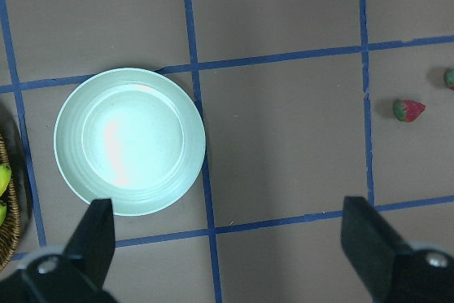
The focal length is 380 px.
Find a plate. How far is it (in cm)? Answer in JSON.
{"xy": [131, 142], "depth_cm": 51.5}
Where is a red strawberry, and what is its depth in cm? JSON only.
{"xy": [408, 110], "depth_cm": 51.5}
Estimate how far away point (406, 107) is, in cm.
51.6
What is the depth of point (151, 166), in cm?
52.2
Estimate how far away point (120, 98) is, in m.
0.505
